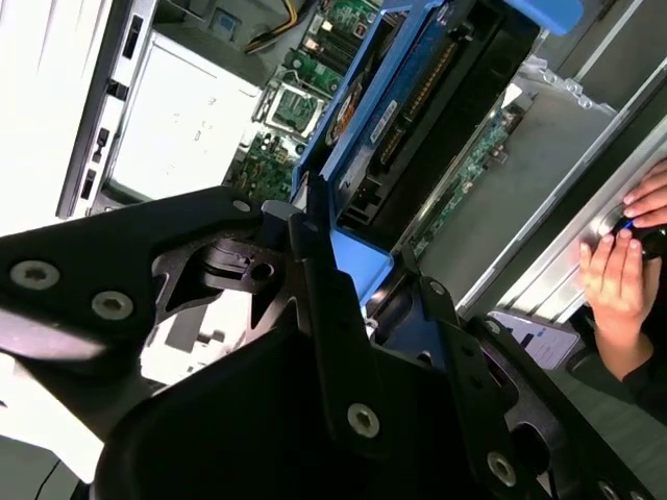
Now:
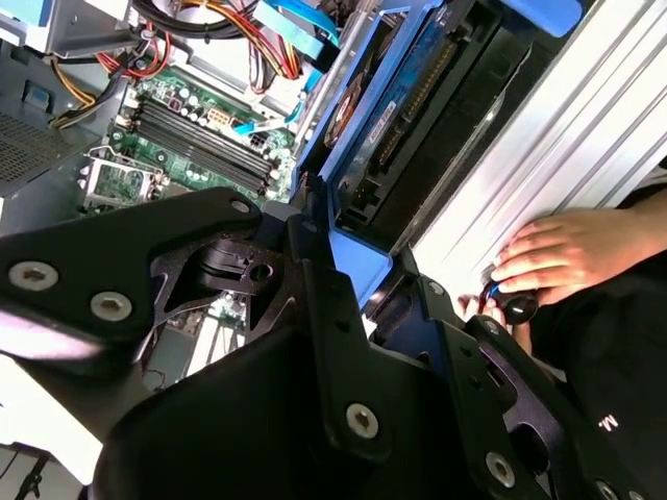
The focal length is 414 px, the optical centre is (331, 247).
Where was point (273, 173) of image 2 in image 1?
hidden
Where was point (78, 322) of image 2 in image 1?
on the gripper
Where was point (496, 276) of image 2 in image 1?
[630, 212]
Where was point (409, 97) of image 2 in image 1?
moved
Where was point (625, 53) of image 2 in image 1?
out of view
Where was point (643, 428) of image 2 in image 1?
out of view
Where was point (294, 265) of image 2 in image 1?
on the gripper
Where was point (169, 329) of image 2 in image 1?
hidden
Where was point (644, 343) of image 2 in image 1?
out of view
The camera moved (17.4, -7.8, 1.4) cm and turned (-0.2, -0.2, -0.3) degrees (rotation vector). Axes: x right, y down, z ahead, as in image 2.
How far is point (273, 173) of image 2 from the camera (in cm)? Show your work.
Match in image 1: hidden, so can't triangulate
Depth ≈ 40.1 cm
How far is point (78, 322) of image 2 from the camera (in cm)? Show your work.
Match in image 1: it moves with the camera, so can't triangulate
Depth ≈ 6.1 cm
